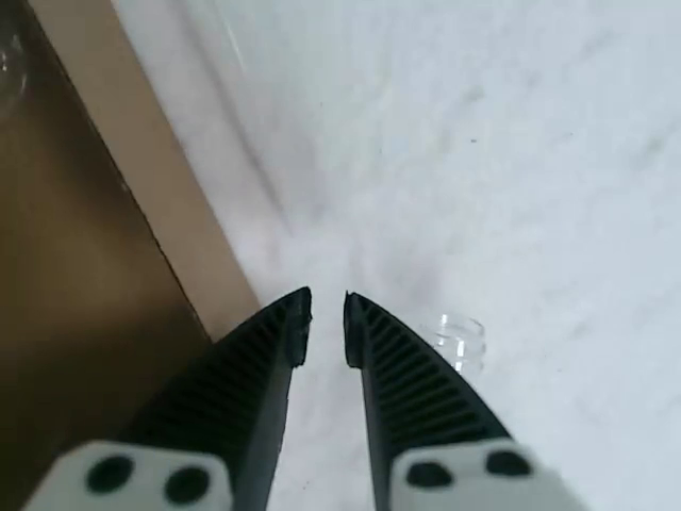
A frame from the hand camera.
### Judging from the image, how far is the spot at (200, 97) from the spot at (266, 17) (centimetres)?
3.0

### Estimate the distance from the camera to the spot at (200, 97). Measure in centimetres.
14.6

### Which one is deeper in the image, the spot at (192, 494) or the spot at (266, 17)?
spot at (266, 17)

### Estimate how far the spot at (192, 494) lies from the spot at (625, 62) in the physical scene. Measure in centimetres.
15.8

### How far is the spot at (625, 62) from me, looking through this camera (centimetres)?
14.4

